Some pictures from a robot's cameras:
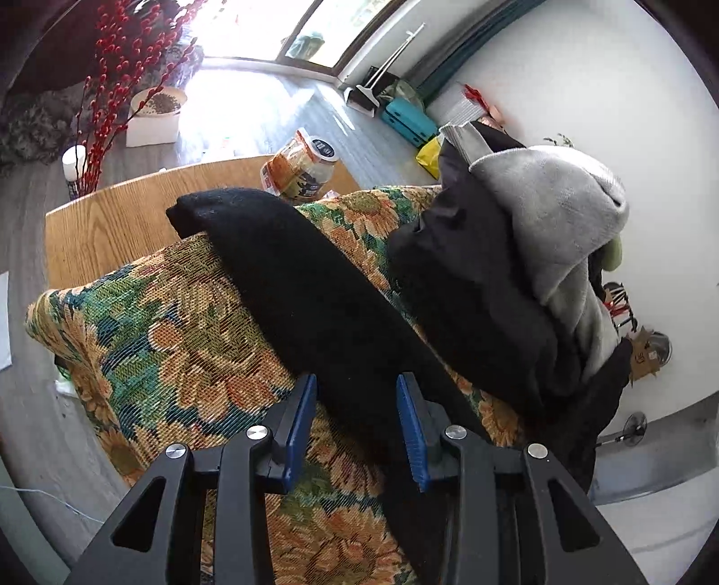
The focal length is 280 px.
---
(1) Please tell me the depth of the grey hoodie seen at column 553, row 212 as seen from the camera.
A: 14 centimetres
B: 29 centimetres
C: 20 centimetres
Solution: C: 20 centimetres
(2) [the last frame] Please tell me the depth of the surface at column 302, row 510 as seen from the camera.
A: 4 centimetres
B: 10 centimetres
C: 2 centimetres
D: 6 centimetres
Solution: B: 10 centimetres
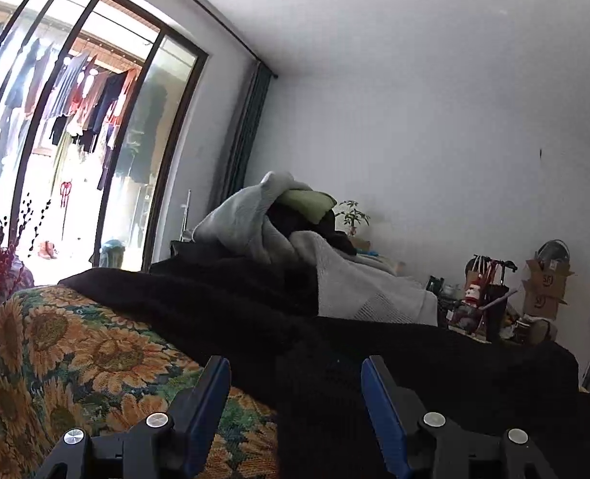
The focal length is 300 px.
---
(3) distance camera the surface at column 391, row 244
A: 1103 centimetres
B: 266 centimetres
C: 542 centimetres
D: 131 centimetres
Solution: B: 266 centimetres
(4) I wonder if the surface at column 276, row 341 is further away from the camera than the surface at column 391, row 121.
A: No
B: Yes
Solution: A: No
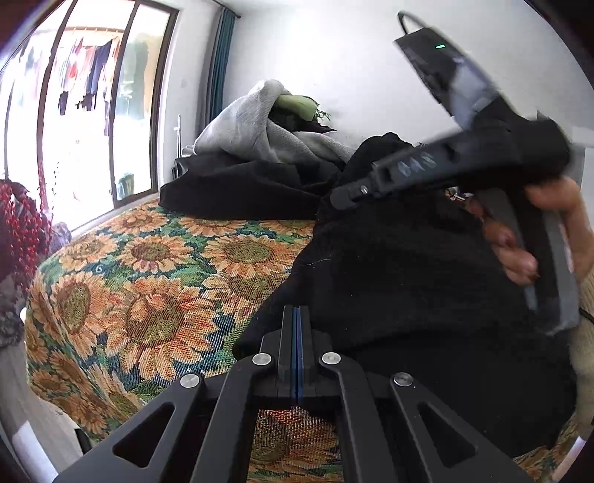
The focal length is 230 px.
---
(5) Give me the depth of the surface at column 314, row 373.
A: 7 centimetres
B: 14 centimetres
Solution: A: 7 centimetres
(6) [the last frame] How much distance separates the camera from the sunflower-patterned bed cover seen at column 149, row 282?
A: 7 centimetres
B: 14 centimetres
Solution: B: 14 centimetres
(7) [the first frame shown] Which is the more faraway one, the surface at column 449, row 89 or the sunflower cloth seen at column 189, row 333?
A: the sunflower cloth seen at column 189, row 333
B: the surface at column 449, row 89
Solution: B: the surface at column 449, row 89
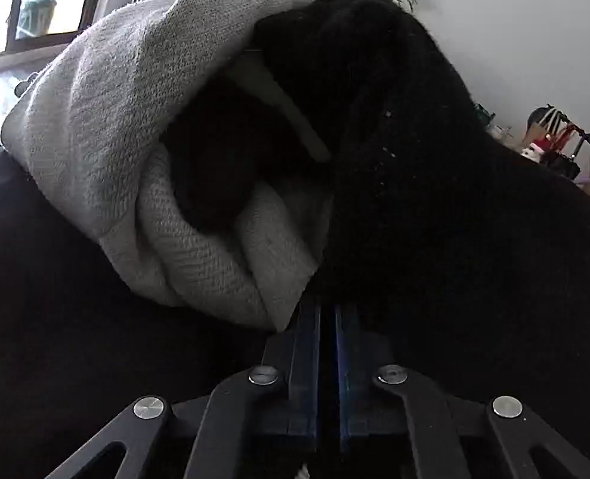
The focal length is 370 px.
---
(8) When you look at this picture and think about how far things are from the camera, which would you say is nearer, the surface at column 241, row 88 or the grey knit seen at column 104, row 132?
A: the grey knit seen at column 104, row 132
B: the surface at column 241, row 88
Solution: A: the grey knit seen at column 104, row 132
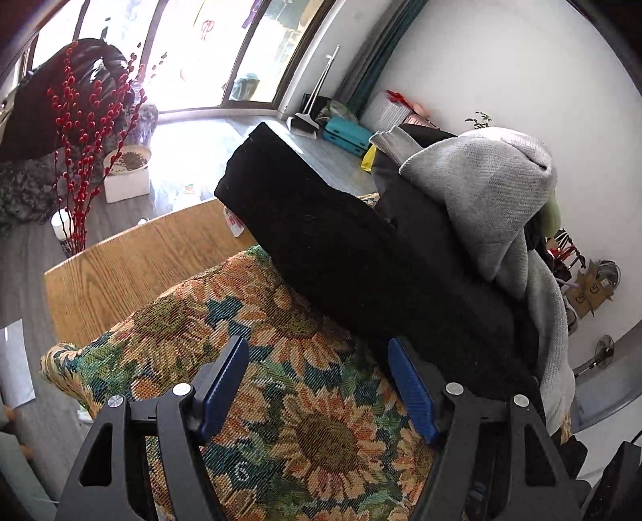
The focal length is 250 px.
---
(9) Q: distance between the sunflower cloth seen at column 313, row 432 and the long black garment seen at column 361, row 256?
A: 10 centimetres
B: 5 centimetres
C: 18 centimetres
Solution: A: 10 centimetres
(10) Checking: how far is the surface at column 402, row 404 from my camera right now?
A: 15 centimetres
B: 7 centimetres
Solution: A: 15 centimetres
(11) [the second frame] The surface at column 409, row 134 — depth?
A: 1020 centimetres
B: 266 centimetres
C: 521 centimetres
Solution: B: 266 centimetres
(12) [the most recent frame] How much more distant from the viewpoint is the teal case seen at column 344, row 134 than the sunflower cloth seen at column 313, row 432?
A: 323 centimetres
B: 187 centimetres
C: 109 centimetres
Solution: B: 187 centimetres
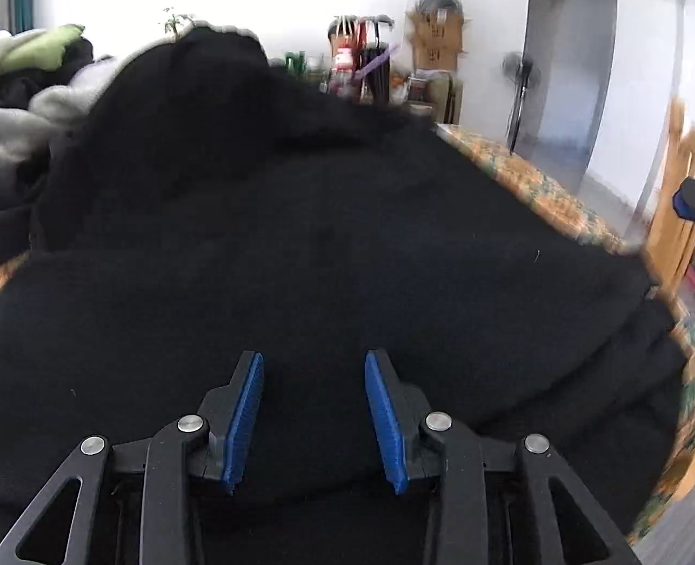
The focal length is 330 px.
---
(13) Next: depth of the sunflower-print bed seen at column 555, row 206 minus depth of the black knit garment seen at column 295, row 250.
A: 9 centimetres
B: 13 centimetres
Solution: B: 13 centimetres
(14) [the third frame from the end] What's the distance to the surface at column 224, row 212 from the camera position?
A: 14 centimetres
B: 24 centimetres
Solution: A: 14 centimetres
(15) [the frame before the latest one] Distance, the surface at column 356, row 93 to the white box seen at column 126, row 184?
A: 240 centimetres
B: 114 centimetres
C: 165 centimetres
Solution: A: 240 centimetres
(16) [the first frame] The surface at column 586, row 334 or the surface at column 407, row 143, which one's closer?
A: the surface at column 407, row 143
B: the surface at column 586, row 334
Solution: B: the surface at column 586, row 334
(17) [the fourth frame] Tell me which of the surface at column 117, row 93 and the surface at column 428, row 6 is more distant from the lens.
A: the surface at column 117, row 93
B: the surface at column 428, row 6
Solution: B: the surface at column 428, row 6
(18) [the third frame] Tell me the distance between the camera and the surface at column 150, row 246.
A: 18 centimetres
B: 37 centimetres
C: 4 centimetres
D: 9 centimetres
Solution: A: 18 centimetres
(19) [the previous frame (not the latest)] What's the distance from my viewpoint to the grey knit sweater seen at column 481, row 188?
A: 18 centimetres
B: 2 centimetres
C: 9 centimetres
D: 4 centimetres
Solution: A: 18 centimetres
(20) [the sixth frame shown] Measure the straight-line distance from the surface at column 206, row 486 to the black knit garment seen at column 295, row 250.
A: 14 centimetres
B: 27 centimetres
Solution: A: 14 centimetres
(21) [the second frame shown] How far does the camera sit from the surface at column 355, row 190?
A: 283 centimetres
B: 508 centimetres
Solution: A: 283 centimetres
